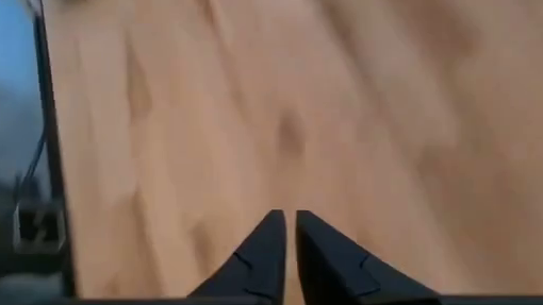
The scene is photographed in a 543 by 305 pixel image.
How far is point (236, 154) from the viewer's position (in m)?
0.294

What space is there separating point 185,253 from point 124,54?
0.768 ft

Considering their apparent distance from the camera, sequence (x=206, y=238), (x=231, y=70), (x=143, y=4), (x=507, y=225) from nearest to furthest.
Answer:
1. (x=507, y=225)
2. (x=206, y=238)
3. (x=231, y=70)
4. (x=143, y=4)

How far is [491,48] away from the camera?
0.238 metres

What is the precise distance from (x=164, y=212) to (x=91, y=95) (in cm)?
17.9

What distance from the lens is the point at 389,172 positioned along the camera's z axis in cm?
24.3

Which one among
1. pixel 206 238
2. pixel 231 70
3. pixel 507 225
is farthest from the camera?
pixel 231 70

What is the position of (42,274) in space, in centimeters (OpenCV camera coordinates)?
(-21.8, 11.6, 31.3)

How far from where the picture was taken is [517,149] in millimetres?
217

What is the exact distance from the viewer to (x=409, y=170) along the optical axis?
238mm

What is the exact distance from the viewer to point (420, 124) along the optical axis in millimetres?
243

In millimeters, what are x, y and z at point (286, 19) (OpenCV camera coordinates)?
(13, -117, 307)

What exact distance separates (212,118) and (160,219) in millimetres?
103

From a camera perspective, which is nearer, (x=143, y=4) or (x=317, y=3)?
(x=317, y=3)

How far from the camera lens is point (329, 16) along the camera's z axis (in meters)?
0.292

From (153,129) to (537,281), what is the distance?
31.7cm

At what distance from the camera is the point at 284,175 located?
27.2 cm

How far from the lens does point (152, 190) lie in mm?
319

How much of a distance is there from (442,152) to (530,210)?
2.33 inches

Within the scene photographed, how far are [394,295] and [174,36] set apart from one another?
0.353m

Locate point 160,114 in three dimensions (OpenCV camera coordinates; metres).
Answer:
(-0.110, -0.038, 0.338)

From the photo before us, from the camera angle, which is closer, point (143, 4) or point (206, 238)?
point (206, 238)
